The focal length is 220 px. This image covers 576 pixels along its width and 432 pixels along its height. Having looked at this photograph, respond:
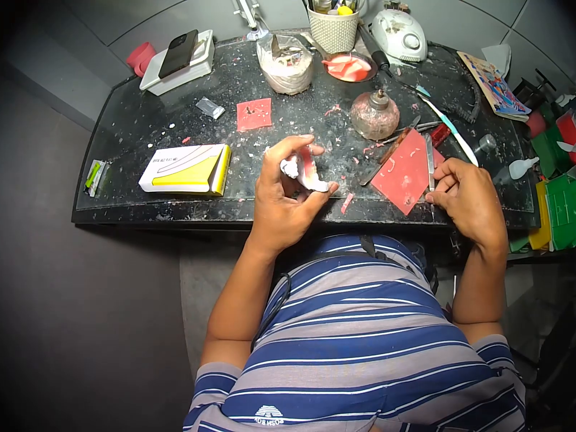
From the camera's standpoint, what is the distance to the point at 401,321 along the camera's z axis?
234mm

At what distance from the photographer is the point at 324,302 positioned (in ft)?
0.933

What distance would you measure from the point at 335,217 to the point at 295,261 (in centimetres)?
11.7

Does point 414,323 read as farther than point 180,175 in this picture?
No

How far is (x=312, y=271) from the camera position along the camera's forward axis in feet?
1.093

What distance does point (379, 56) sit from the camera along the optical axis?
1.022ft

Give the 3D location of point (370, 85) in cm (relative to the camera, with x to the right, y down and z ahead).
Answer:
(15.2, -25.2, 34.8)

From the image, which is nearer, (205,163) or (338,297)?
(338,297)

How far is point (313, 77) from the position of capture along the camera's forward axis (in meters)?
0.362

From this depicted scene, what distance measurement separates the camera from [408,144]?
30.3cm

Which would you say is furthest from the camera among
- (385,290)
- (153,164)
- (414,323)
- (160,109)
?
(160,109)

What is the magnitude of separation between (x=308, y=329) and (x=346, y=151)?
26.6cm

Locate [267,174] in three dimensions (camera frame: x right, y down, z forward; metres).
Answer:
(-0.021, -0.043, 0.228)

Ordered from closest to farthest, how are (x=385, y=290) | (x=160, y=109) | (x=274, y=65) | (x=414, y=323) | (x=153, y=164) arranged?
(x=414, y=323)
(x=385, y=290)
(x=274, y=65)
(x=153, y=164)
(x=160, y=109)

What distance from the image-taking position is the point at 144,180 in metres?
0.317

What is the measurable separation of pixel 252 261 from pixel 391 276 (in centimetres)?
19.8

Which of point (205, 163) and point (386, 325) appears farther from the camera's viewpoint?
point (205, 163)

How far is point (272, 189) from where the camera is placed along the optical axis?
24.0 centimetres

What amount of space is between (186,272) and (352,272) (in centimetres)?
106.8

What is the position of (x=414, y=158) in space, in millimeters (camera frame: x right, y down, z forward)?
(198, -93, 301)

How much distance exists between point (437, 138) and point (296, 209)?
10.90 inches

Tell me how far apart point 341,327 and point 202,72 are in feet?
1.804

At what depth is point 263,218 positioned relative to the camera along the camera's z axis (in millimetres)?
259
